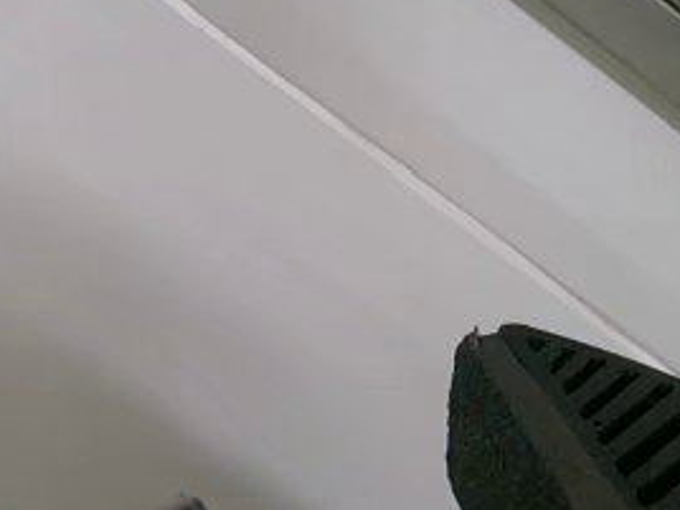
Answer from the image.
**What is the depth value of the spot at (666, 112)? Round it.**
0.48 meters

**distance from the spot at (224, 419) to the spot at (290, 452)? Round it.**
0.03 meters

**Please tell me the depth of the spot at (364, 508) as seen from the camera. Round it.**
0.45 meters

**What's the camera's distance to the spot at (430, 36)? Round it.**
0.49 meters

